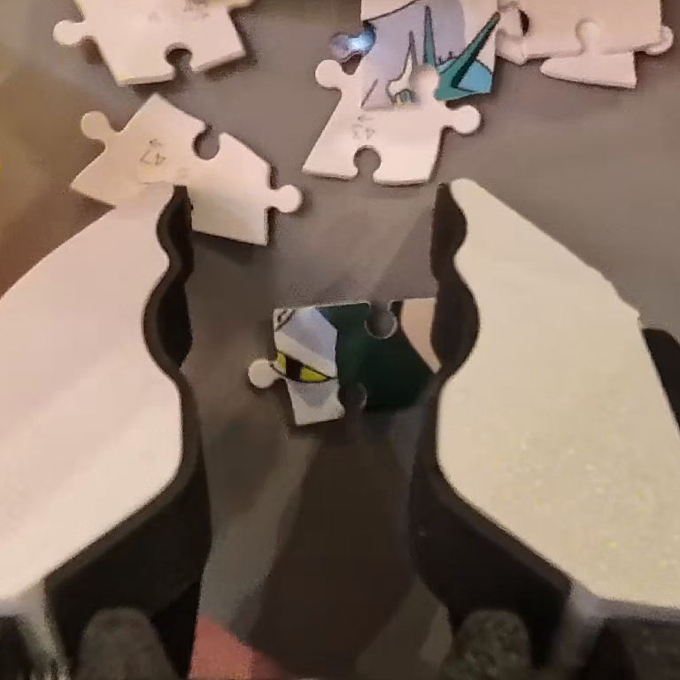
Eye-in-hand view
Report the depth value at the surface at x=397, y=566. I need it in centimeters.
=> Roughly 15 cm
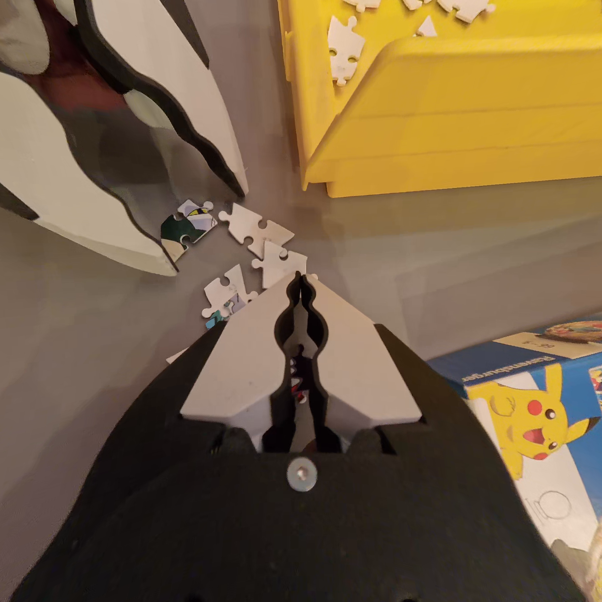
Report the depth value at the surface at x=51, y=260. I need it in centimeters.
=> Roughly 15 cm
